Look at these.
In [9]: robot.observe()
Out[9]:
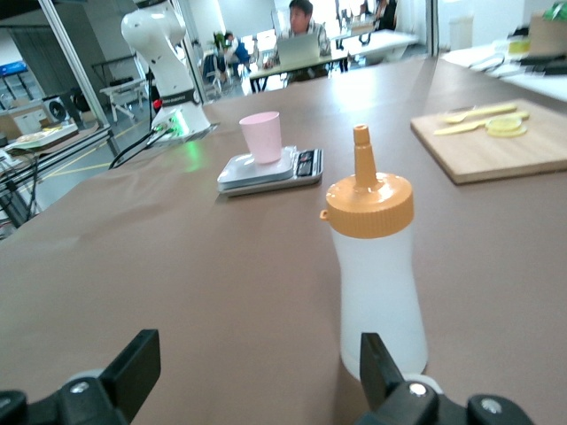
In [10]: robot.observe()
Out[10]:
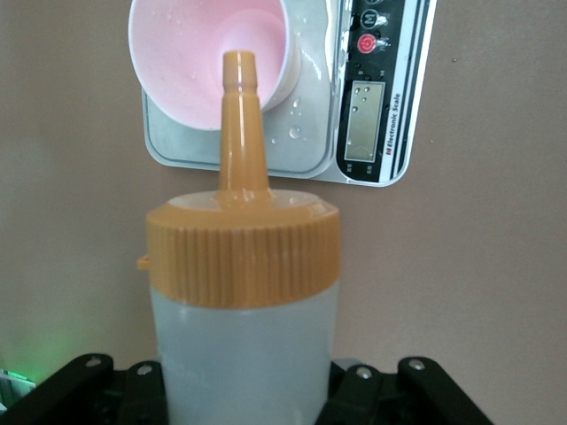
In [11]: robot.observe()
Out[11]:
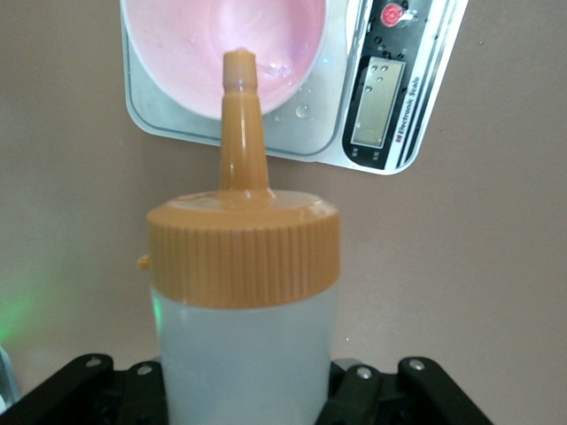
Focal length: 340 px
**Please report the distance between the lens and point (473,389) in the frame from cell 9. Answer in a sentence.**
The camera sees point (473,389) in the frame from cell 9 at a depth of 24.8 centimetres.

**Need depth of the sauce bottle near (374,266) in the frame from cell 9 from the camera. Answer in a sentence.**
The sauce bottle near (374,266) in the frame from cell 9 lies at roughly 21.2 centimetres from the camera.

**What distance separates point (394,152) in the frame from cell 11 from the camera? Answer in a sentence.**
The camera sees point (394,152) in the frame from cell 11 at a depth of 23.5 centimetres.

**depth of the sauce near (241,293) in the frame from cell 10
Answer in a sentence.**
The sauce near (241,293) in the frame from cell 10 has a depth from the camera of 7.1 centimetres.

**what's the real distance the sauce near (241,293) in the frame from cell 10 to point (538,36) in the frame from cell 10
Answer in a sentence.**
Between the sauce near (241,293) in the frame from cell 10 and point (538,36) in the frame from cell 10, the distance is 26.6 centimetres.

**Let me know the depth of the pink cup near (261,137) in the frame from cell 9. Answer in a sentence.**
The pink cup near (261,137) in the frame from cell 9 sits 62.8 centimetres from the camera.

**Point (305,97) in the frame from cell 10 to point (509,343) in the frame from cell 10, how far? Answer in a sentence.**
The distance separating point (305,97) in the frame from cell 10 and point (509,343) in the frame from cell 10 is roughly 26.3 centimetres.

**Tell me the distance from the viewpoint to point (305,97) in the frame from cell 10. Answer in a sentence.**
Seen from the camera, point (305,97) in the frame from cell 10 lies at a depth of 23.3 centimetres.

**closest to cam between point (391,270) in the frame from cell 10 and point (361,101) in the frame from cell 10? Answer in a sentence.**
When point (391,270) in the frame from cell 10 and point (361,101) in the frame from cell 10 are compared by distance to the camera, the closer is point (361,101) in the frame from cell 10.

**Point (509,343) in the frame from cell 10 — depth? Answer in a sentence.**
Point (509,343) in the frame from cell 10 appears at a camera distance of 28.7 centimetres.

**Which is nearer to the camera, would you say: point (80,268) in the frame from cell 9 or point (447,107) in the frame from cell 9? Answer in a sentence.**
Of point (80,268) in the frame from cell 9 and point (447,107) in the frame from cell 9, the one in front from the camera's view is point (80,268) in the frame from cell 9.

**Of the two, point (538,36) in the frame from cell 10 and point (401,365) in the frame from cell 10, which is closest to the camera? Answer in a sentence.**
Between point (538,36) in the frame from cell 10 and point (401,365) in the frame from cell 10, the lens is nearest to point (401,365) in the frame from cell 10.

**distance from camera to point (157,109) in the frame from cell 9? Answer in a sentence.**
The photo places point (157,109) in the frame from cell 9 at a depth of 117.8 centimetres.

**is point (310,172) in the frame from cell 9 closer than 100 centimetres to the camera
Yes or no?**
Yes.

